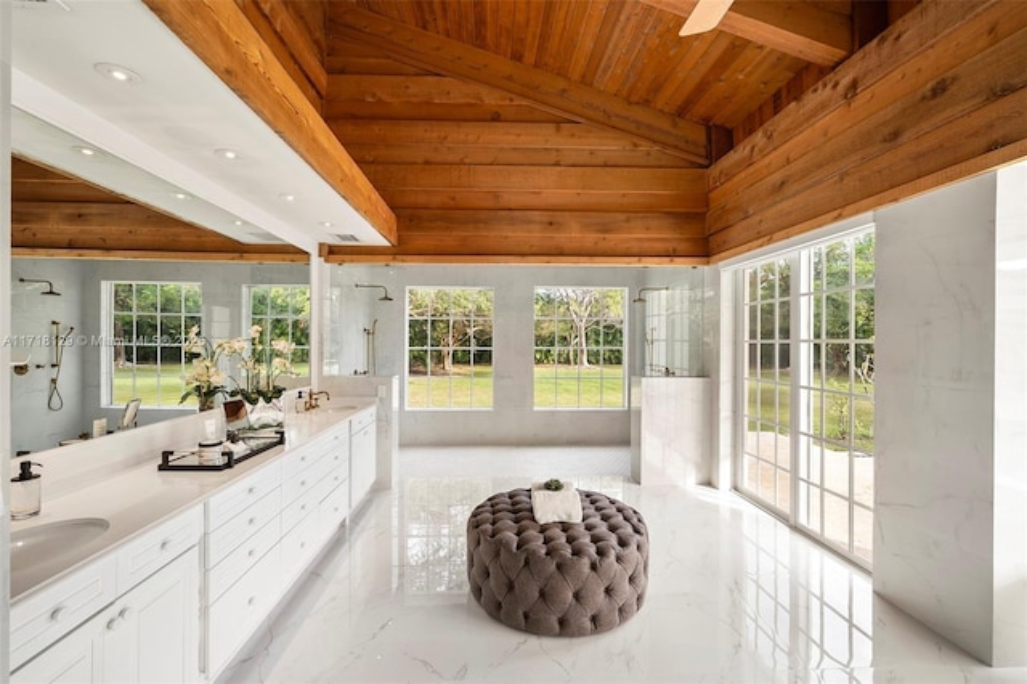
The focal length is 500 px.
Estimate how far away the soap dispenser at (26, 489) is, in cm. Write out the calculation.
Edge pixels: (25, 459), (25, 519)
True span ~ 20.3 cm
Span in the image = 519 - 459 = 60 px
Distance = focal length * true span / span in the image = 500 * 20.3 / 60 = 169.2 cm
